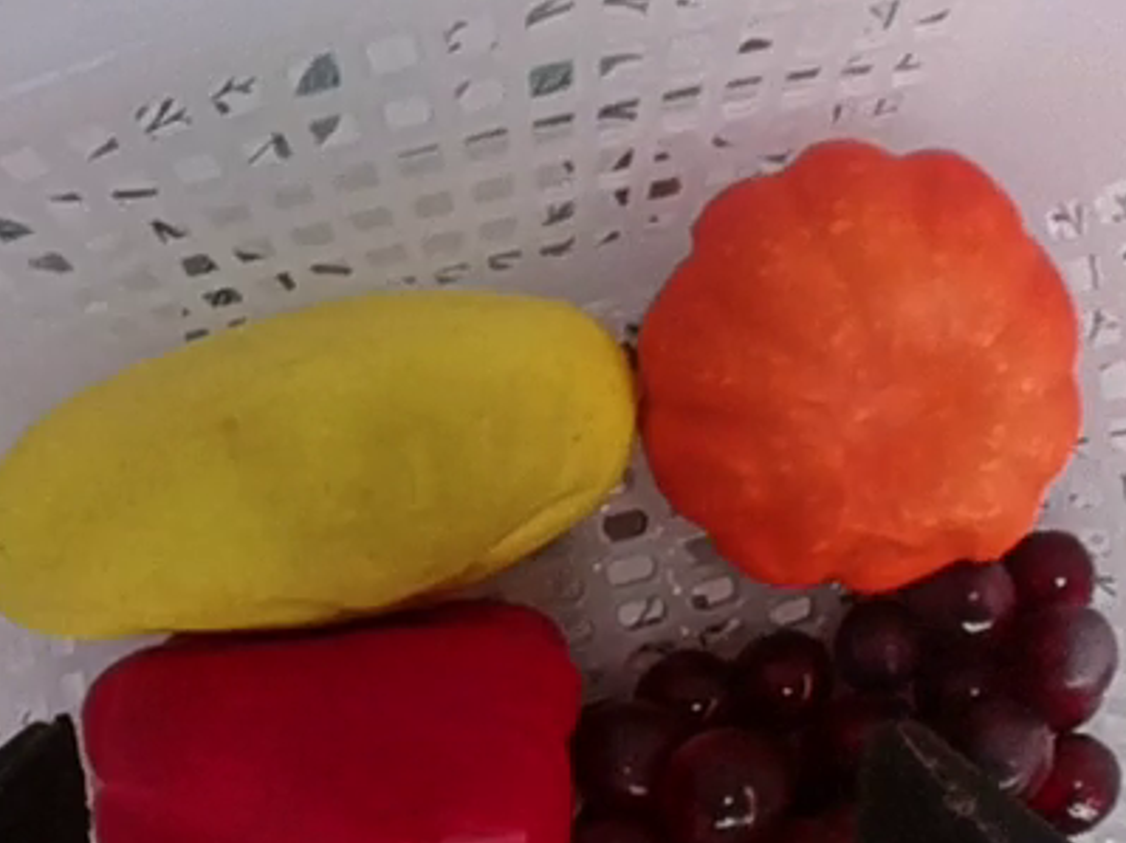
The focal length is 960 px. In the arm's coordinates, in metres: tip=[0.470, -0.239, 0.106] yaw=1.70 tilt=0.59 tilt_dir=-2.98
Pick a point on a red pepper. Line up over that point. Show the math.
Red pepper: at (337, 790)
Spot straight below the gripper: (481, 701)
Error right in the image ~ -0.021 m
Error up in the image ~ -0.013 m
Image right, in the arm's axes = (cos(yaw), sin(yaw)) = (cos(1.70), sin(1.70)) = (-0.129, 0.992)
Image up, in the arm's axes = (-sin(yaw), cos(yaw)) = (-0.992, -0.129)
Move = error right * image right + error up * image up = -0.021 * (-0.129, 0.992) + (-0.013) * (-0.992, -0.129) = (0.016, -0.019) m
Target = tip + move = (0.470, -0.239) + (0.016, -0.019) = (0.486, -0.258) m
Length of the move = sqrt(0.016**2 + (-0.019)**2) = 0.025 m
Lined up to begin with (within 0.02 m)? 0.025 >= 0.02, so no
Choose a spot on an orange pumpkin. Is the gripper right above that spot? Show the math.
Orange pumpkin: at (864, 353)
Spot straight below the gripper: (481, 701)
Error right in the image ~ 0.057 m
Error up in the image ~ 0.049 m
Image right, in the arm's axes = (cos(yaw), sin(yaw)) = (cos(1.70), sin(1.70)) = (-0.129, 0.992)
Image up, in the arm's axes = (-sin(yaw), cos(yaw)) = (-0.992, -0.129)
Move = error right * image right + error up * image up = 0.057 * (-0.129, 0.992) + 0.049 * (-0.992, -0.129) = (-0.056, 0.050) m
Target = tip + move = (0.470, -0.239) + (-0.056, 0.050) = (0.414, -0.189) m
Length of the move = sqrt((-0.056)**2 + 0.050**2) = 0.075 m
Lined up (within 0.02 m)? 0.075 >= 0.02, so no
